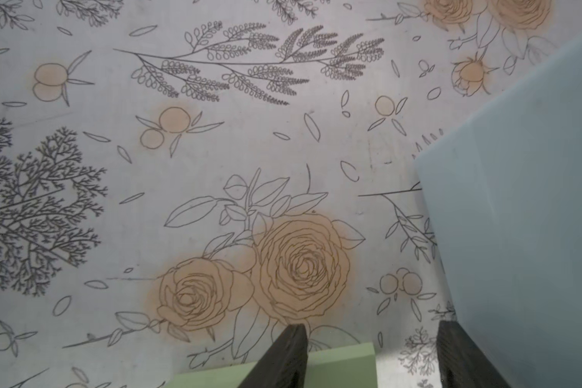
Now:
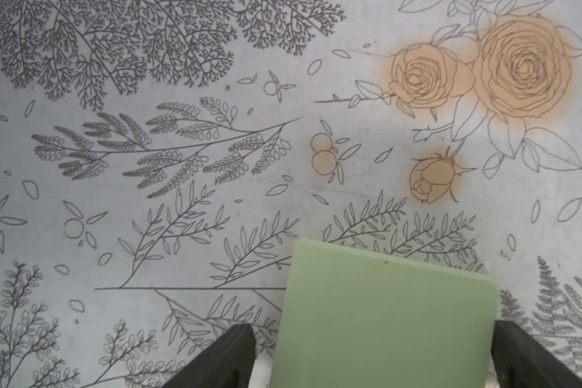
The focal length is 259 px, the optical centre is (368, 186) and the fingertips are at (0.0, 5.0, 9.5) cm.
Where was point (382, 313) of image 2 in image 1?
out of view
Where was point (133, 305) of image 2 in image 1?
out of view
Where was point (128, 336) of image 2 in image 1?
out of view
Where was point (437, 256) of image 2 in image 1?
out of view
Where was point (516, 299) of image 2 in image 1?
out of view
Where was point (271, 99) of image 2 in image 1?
[3, 355]
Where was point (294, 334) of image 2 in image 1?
out of view
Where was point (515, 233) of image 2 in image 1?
out of view
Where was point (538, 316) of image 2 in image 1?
out of view
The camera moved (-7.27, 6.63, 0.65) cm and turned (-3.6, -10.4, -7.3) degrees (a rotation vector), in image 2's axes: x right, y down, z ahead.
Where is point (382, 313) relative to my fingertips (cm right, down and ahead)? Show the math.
In image 1: out of view, so can't triangulate
Depth ≈ 8.6 cm
Right of the camera ≈ 0.5 cm
Down from the camera ≈ 4.0 cm
From the fingertips = (right, down, depth) − fingertips = (0.5, 4.0, 8.6) − (0.0, 5.0, 9.5) = (0.5, -1.0, -0.9) cm
Between the fingers? maybe
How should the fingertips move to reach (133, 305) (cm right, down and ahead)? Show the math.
In image 1: out of view, so can't triangulate
Depth ≈ 10.5 cm
Right of the camera ≈ -9.6 cm
Down from the camera ≈ 4.5 cm
From the fingertips = (right, down, depth) − fingertips = (-9.6, 4.5, 10.5) − (0.0, 5.0, 9.5) = (-9.6, -0.5, 1.0) cm
Between the fingers? no
